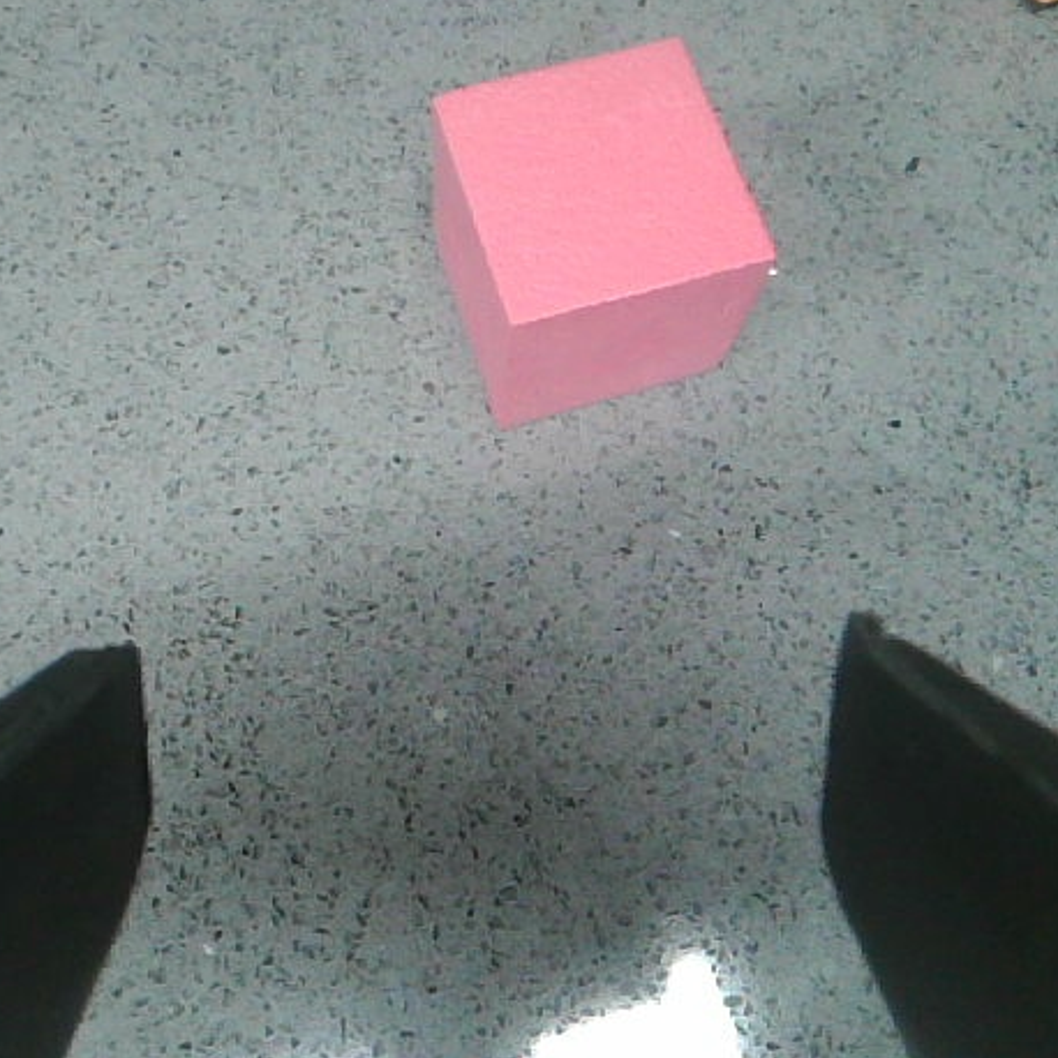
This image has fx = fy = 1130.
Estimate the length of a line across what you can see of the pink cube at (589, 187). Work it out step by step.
True size ≈ 7.8 cm
Edges: (555, 67), (646, 386)
Size in pixels = √((646 - 555)² + (386 - 67)²) = 332 px
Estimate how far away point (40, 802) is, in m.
0.088
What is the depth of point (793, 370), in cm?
29.2
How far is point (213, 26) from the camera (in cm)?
32.4
